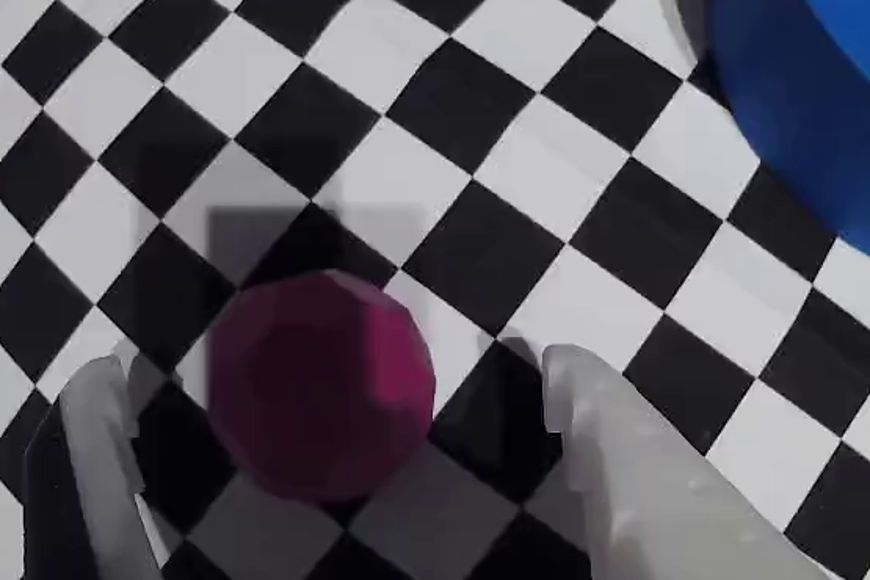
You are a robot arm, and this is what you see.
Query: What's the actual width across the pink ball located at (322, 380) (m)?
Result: 0.032
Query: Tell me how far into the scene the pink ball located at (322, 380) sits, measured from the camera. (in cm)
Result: 11.0
